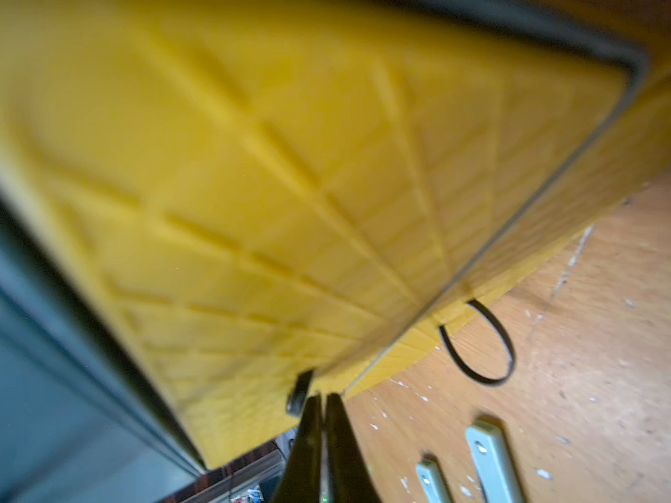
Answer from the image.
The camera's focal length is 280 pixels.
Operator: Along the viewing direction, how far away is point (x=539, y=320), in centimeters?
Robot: Close to 13.5 cm.
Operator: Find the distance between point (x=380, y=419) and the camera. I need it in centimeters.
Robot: It's roughly 27.2 cm from the lens.
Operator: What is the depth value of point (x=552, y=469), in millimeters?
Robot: Maybe 145 mm.
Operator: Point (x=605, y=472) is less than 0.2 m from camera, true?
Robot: Yep.
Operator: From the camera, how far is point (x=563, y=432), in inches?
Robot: About 5.4 in.
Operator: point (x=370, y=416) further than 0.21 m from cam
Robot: Yep.
